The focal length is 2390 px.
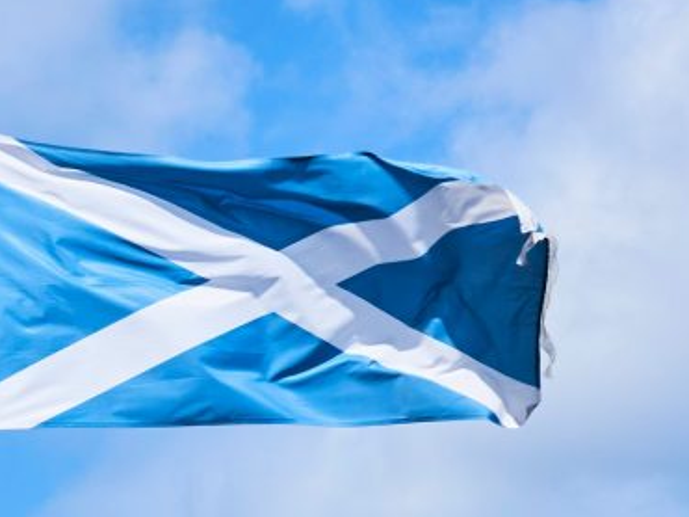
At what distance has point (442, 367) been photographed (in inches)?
893

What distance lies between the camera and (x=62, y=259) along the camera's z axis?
2091 cm

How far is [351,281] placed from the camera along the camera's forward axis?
22542 millimetres

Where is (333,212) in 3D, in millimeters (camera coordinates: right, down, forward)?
(-106, -431, 22710)

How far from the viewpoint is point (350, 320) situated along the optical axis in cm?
2235

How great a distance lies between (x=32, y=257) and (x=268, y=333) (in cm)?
243

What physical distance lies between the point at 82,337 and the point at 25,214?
1.22 metres

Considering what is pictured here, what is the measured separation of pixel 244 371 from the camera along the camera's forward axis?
21.5 meters

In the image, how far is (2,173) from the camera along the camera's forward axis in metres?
20.8

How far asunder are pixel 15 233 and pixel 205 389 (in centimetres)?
217

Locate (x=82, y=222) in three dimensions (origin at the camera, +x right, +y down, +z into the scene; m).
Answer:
(-2.32, -0.32, 21.14)

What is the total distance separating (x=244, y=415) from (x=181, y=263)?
1.54 metres

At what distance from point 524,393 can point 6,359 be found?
5587mm

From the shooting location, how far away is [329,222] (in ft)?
74.5

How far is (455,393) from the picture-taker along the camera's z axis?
22.6 metres

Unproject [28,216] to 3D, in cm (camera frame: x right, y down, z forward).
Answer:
(-276, -37, 2085)

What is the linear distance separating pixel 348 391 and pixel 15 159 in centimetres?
378

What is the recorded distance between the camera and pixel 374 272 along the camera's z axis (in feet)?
74.7
